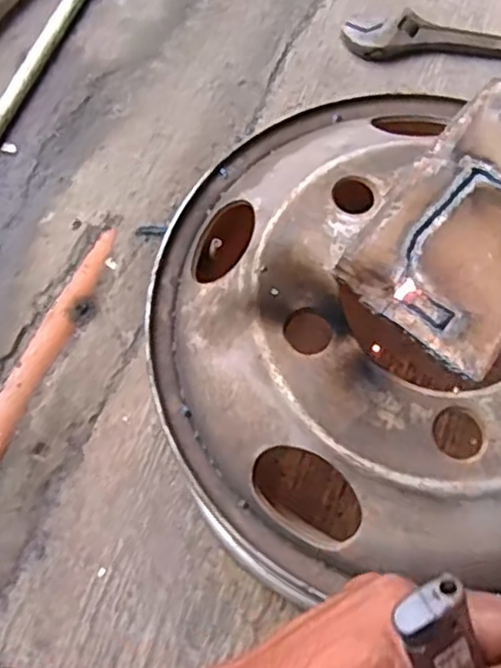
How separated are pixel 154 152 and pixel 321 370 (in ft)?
1.35

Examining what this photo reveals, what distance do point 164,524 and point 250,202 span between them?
29.6 centimetres

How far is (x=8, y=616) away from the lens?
0.62m

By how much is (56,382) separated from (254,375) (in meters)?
0.28

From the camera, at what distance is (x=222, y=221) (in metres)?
0.57

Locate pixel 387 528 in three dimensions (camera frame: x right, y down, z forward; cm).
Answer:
(8.9, 12.4, 46.6)

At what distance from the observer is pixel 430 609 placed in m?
0.21

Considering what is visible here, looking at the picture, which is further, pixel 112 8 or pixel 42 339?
pixel 112 8

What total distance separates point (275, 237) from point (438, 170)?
0.14 metres

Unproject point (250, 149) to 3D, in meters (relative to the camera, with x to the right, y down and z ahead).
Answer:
(0.000, -0.163, 0.609)

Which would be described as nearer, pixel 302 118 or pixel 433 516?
pixel 433 516

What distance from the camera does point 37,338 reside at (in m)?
0.70

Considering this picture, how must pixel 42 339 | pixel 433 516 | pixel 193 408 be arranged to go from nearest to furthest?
pixel 433 516 < pixel 193 408 < pixel 42 339

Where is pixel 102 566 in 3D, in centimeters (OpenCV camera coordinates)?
(-12.6, 19.9, 64.1)

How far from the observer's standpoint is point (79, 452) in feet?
2.23

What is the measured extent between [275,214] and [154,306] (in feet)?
0.39

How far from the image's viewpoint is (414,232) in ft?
1.71

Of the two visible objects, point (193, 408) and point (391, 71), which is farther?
point (391, 71)

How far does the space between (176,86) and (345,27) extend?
23.5 centimetres

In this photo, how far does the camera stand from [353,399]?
1.567 ft

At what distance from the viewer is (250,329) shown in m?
0.51

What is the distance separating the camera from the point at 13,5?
87.3cm

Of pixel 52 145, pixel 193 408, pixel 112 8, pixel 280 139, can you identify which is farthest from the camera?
pixel 112 8
